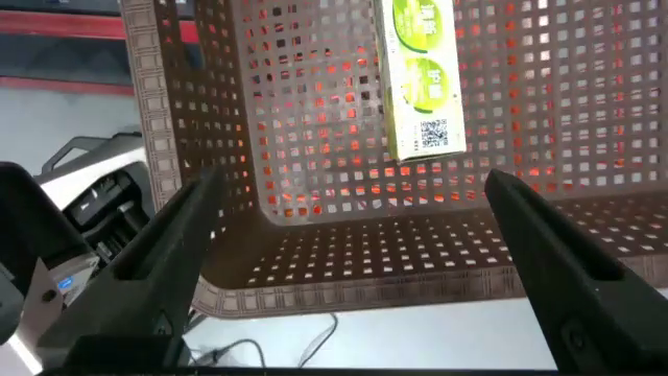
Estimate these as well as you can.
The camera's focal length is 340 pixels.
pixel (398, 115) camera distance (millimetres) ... 186
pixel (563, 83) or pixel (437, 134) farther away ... pixel (563, 83)
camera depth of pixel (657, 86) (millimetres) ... 220
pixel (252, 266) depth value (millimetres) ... 210
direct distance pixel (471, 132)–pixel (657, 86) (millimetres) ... 119
